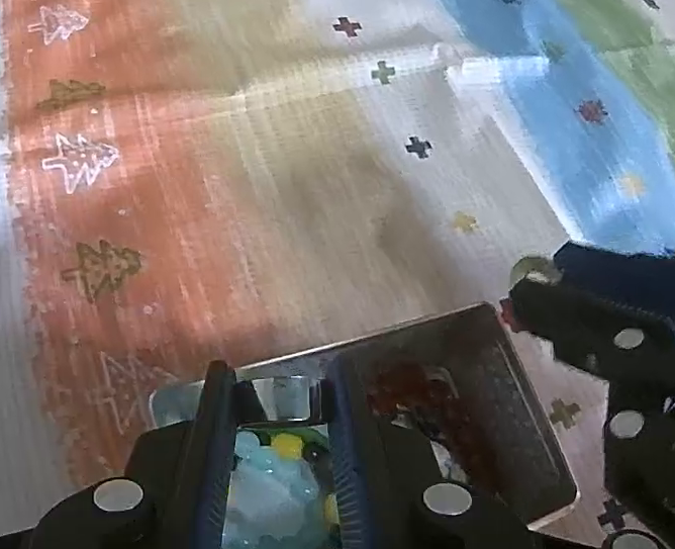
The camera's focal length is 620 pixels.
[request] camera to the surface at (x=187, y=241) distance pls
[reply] Around 31.4 centimetres
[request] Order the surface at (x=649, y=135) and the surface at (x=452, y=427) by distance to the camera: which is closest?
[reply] The surface at (x=452, y=427)
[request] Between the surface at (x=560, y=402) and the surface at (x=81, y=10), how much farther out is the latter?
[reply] Around 9.3 centimetres
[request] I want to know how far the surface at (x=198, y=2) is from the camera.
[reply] Around 39.6 centimetres
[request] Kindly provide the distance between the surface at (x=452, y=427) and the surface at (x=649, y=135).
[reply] Around 26.9 centimetres
